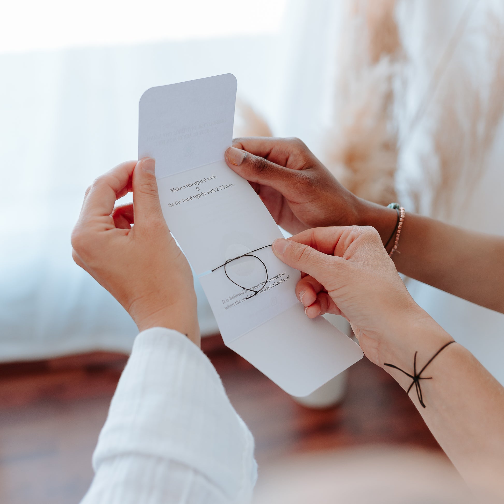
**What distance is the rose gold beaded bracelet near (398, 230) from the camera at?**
About 52.1 cm from the camera.

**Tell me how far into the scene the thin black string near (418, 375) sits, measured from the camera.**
It's roughly 38.7 cm from the lens.

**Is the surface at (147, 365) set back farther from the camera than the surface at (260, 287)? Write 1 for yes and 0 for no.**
0

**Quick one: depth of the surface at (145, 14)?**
That's 56.3 cm.

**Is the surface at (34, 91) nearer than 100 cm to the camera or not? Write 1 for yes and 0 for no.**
1

